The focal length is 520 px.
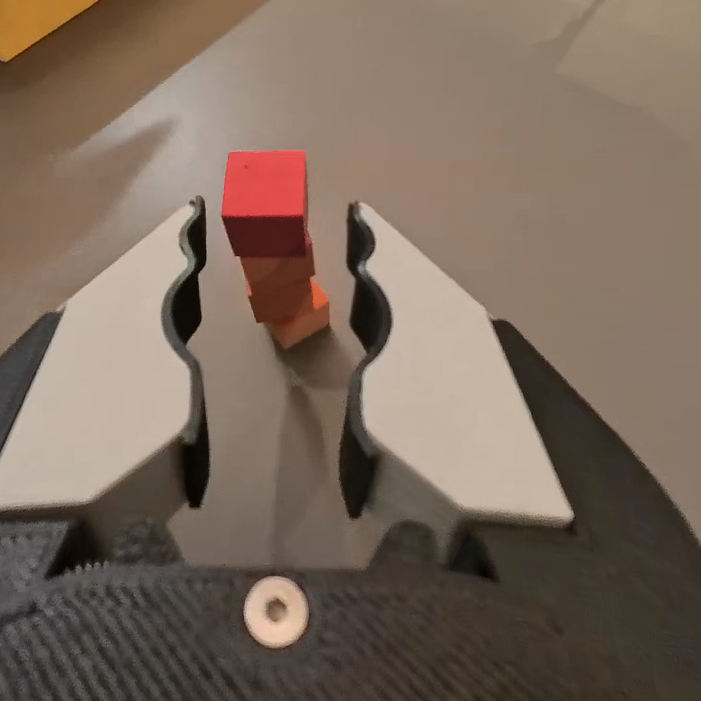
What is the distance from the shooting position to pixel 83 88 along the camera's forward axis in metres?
0.291

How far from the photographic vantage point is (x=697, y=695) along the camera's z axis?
0.196 ft

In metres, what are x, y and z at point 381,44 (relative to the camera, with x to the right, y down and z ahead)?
(0.019, -0.196, 0.308)

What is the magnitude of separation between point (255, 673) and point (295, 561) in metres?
0.168

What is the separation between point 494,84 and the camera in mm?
295

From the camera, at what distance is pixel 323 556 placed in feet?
0.697

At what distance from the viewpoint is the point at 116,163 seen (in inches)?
10.70

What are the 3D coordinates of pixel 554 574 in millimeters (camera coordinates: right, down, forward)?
(21, 23, 66)

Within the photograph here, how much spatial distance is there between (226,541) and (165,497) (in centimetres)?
15.0

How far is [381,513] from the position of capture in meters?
0.083

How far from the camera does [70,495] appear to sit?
0.064m

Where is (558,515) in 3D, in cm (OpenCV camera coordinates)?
(2.4, 1.8, 7.1)

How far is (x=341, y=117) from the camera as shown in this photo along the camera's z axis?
286 millimetres

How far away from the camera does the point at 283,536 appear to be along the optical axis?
0.214 metres
